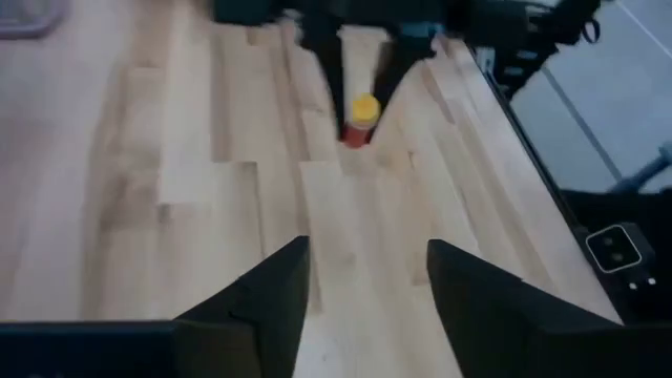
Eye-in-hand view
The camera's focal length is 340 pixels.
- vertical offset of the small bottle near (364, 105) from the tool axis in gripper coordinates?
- up: 0.035 metres
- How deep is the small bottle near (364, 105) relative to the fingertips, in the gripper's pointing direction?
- 0.107 metres
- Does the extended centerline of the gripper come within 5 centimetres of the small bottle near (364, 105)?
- yes
